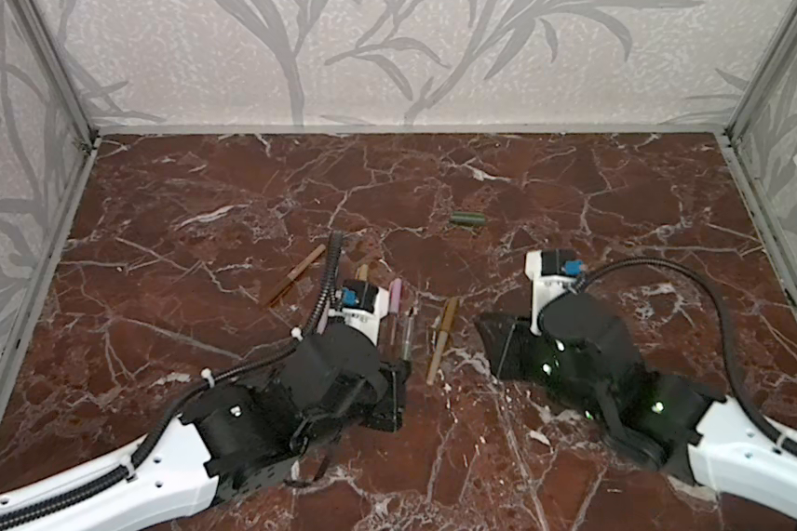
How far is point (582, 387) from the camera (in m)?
0.648
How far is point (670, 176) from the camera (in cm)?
117.7
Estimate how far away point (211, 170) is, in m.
1.192
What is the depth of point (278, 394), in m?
0.588
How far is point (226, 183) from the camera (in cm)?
116.1
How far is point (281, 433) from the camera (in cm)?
58.3
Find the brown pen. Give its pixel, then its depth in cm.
(316, 253), 107.1 cm
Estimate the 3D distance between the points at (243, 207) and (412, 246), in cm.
28.7
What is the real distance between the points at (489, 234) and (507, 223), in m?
0.037
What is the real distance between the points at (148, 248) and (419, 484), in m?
0.546
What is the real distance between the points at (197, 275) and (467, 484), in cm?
49.6
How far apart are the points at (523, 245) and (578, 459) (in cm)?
33.4
